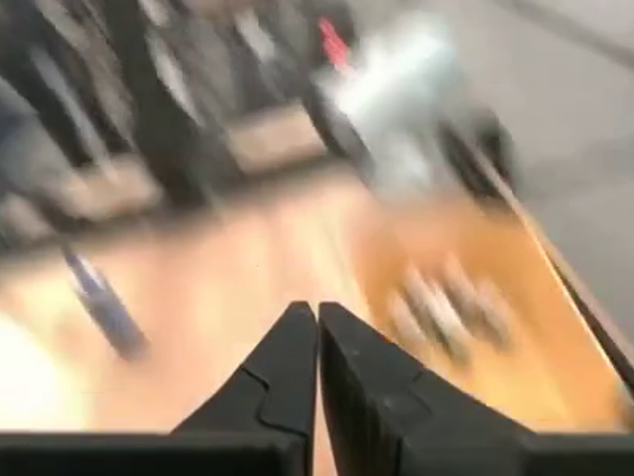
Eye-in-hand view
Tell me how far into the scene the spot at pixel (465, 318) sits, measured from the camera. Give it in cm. Its depth is about 43.9 cm.
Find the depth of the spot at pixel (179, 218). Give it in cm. Roughly 71.7 cm from the viewpoint.
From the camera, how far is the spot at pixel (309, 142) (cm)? I'd estimate 75.3 cm.
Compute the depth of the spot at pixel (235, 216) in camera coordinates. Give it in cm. 68.3 cm from the camera.
